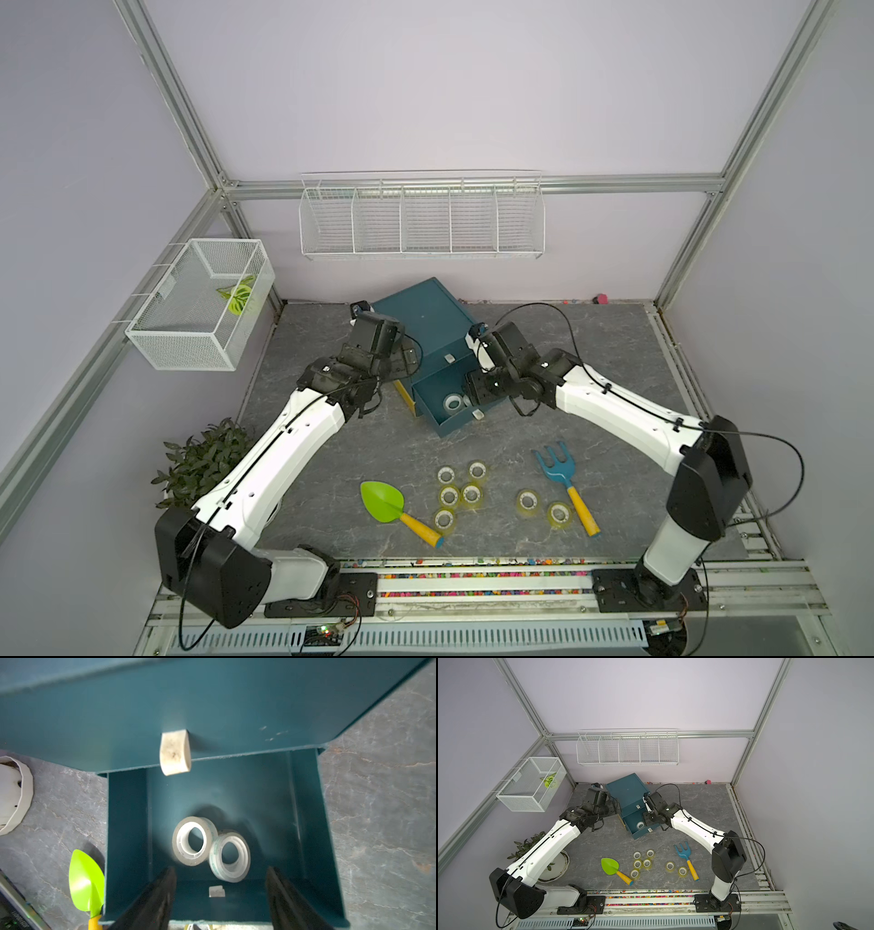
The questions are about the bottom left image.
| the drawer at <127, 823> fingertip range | 0.118 m. |
